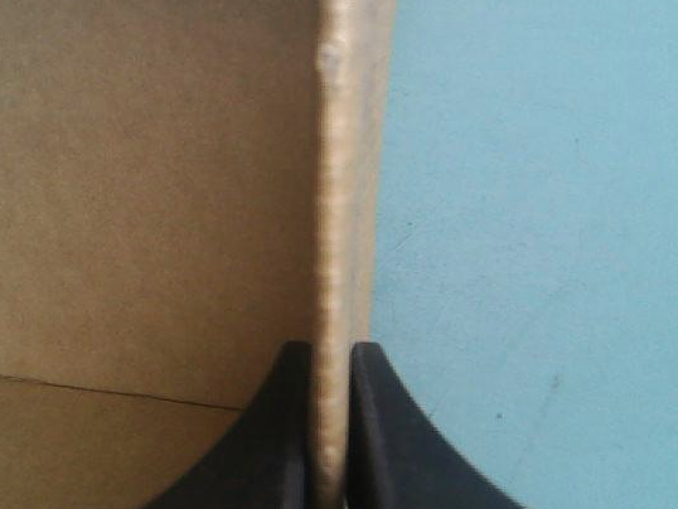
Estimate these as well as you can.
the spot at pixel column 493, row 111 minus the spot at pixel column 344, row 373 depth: 0.29 meters
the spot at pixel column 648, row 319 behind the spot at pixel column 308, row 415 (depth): 0.27 meters
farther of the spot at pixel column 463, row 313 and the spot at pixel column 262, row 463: the spot at pixel column 463, row 313
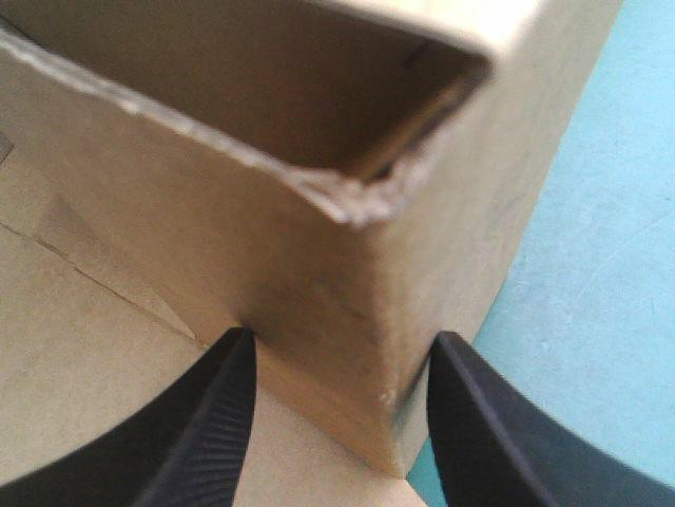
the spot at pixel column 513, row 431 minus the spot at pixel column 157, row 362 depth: -0.15 meters
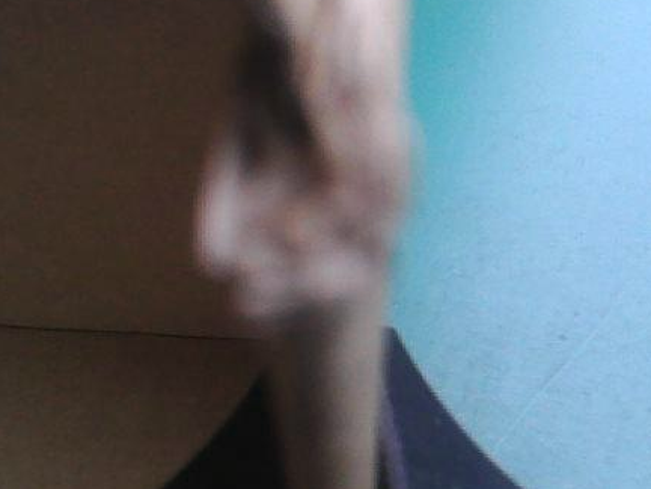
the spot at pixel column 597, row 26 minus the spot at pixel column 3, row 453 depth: 0.07 meters
